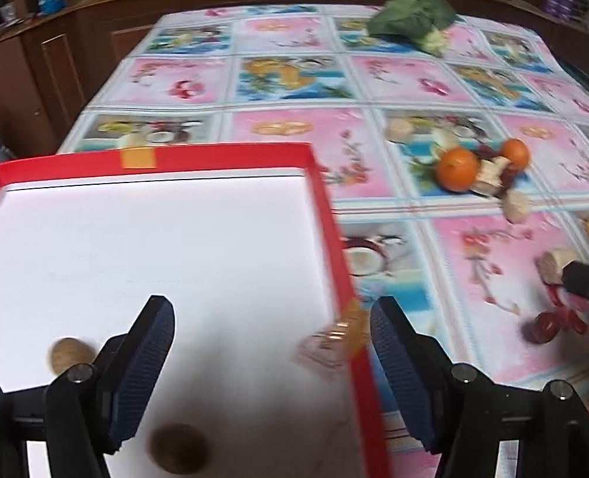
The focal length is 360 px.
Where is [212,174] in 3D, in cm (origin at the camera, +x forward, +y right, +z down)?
(24.9, -5.9, -4.6)

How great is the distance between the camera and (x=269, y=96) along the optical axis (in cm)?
34.8

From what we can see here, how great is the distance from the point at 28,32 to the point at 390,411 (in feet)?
4.926

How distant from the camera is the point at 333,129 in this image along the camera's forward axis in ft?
1.012

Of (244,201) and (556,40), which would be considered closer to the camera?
(244,201)

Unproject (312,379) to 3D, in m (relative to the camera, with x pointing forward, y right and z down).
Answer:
(0.164, 0.009, 0.068)

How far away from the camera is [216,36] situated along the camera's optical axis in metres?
0.477

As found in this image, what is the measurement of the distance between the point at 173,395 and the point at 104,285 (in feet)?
0.257

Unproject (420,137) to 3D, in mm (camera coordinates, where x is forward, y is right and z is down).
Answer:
(305, 116, -90)

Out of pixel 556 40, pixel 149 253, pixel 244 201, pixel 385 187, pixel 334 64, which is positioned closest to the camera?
pixel 149 253

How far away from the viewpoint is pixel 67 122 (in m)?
1.251

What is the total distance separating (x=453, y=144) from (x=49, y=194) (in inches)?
13.70

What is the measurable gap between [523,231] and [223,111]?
0.288 meters

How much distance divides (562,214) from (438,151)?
5.03 inches

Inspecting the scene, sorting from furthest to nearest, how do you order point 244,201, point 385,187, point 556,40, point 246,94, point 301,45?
point 556,40 > point 301,45 > point 246,94 > point 385,187 > point 244,201

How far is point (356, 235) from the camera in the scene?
0.231 m

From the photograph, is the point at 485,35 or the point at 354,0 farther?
the point at 354,0

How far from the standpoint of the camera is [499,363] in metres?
0.170

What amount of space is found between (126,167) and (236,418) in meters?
0.186

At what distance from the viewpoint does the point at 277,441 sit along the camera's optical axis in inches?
5.64

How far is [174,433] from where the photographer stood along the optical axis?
0.126m

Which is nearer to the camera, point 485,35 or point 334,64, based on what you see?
point 334,64

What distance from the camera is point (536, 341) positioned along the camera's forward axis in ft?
0.578
